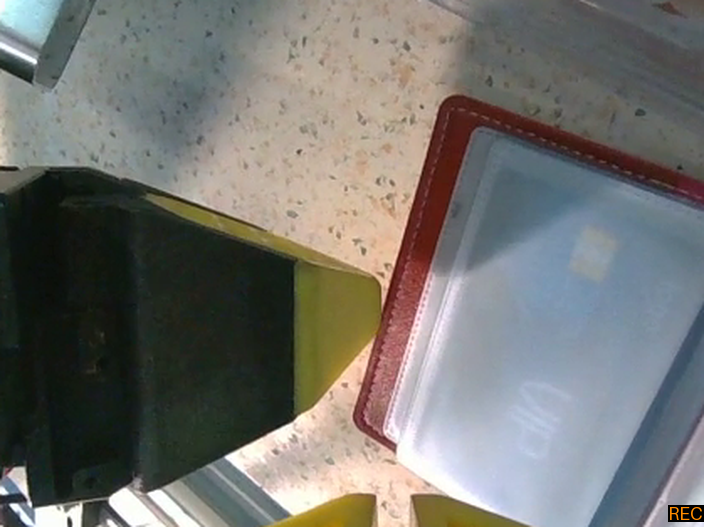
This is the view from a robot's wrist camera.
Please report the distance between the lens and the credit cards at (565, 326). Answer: Relative to the camera, the credit cards at (565, 326) sit at a depth of 0.146 metres.
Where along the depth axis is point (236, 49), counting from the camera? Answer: Point (236, 49) appears at a camera distance of 0.211 metres.
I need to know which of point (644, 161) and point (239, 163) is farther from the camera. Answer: Out of point (644, 161) and point (239, 163), the one further from the camera is point (239, 163).
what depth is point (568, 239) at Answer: The image puts point (568, 239) at a depth of 0.142 metres.
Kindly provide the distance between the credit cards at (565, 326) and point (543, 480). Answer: Going straight from the credit cards at (565, 326) to point (543, 480) covers 0.041 metres.
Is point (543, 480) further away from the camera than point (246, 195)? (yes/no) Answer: no
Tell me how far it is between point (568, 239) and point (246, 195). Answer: The distance of point (568, 239) from point (246, 195) is about 0.116 metres.
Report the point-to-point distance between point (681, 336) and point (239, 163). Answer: The vector from point (681, 336) to point (239, 163) has a length of 0.146 metres.
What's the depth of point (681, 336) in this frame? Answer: The distance from the camera to point (681, 336) comes out to 0.132 metres.
